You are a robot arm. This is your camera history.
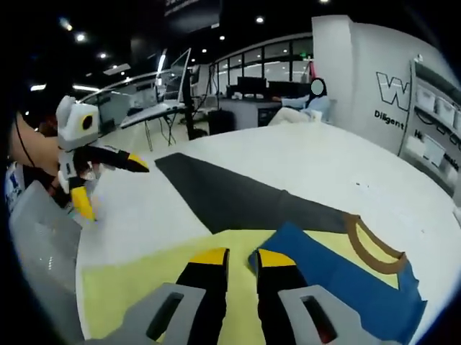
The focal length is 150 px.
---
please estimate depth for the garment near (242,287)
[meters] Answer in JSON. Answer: {"estimate_m": 0.131}
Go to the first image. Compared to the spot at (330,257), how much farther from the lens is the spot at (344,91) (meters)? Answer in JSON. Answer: {"estimate_m": 1.407}
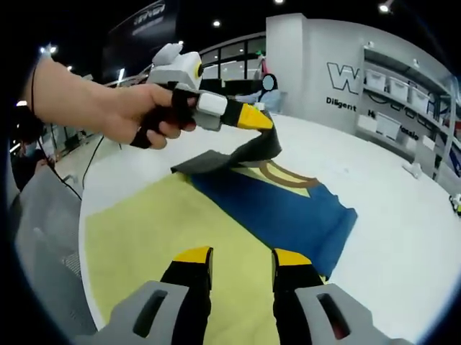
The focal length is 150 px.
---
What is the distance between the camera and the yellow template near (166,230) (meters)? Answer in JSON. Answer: {"estimate_m": 0.199}
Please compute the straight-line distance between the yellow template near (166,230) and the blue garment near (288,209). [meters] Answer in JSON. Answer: {"estimate_m": 0.192}
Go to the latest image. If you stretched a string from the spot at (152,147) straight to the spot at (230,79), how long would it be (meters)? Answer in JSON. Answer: {"estimate_m": 4.365}
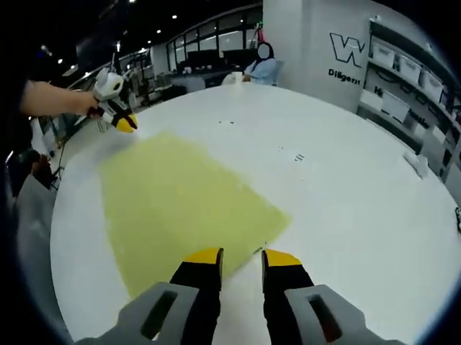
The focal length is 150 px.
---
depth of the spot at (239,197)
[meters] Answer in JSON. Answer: {"estimate_m": 0.209}
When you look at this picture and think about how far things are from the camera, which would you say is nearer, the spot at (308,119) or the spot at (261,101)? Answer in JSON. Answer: {"estimate": "spot at (308,119)"}
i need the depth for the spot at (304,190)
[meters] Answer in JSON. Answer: {"estimate_m": 0.218}
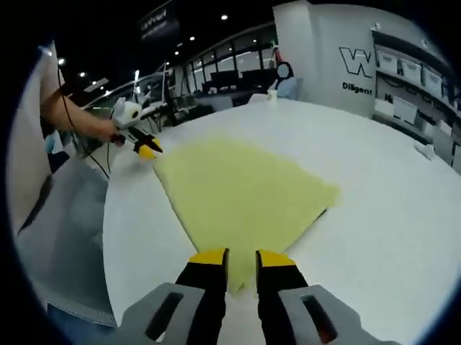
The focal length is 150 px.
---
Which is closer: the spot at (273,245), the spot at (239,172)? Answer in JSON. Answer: {"estimate": "spot at (273,245)"}
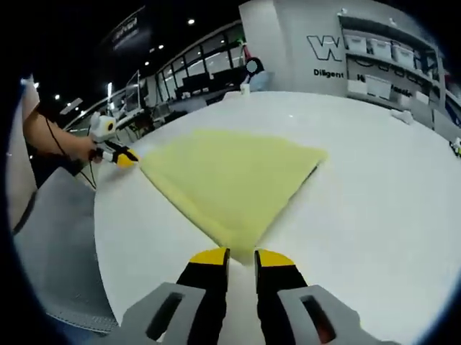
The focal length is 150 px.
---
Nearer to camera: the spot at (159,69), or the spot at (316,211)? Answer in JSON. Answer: {"estimate": "spot at (316,211)"}
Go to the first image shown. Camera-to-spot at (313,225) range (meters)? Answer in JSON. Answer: {"estimate_m": 0.196}
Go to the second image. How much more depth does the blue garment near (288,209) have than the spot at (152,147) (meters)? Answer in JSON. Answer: {"estimate_m": 0.056}
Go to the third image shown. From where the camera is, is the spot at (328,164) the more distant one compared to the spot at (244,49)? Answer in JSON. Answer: {"estimate": false}
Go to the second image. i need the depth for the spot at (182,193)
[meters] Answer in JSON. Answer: {"estimate_m": 0.270}
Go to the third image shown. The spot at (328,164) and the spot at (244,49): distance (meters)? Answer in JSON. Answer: {"estimate_m": 3.328}
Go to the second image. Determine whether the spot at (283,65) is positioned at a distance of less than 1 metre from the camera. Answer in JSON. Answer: {"estimate": false}
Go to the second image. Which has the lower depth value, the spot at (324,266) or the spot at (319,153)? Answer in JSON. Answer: {"estimate": "spot at (324,266)"}
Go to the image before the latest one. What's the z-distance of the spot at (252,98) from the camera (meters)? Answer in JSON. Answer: {"estimate_m": 2.003}
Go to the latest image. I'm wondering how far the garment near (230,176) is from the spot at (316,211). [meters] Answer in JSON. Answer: {"estimate_m": 0.129}
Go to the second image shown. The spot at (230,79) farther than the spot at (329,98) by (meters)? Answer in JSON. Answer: {"estimate_m": 1.664}
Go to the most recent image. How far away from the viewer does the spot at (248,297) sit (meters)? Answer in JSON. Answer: {"estimate_m": 0.096}
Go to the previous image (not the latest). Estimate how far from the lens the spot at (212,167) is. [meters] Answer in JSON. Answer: {"estimate_m": 0.322}
